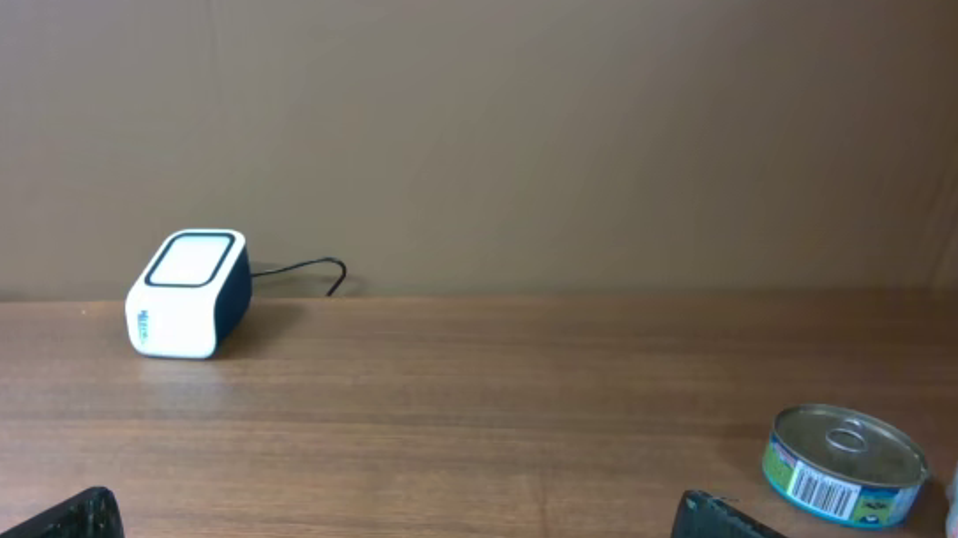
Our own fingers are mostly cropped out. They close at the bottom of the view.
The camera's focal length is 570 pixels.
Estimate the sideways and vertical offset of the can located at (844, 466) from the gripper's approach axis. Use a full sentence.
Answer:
To center the can located at (844, 466) on the tool axis, the gripper moves 257mm right and 149mm down.
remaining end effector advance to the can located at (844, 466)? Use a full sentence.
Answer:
Along where the gripper points, the separation between its tips and the can located at (844, 466) is 190mm.
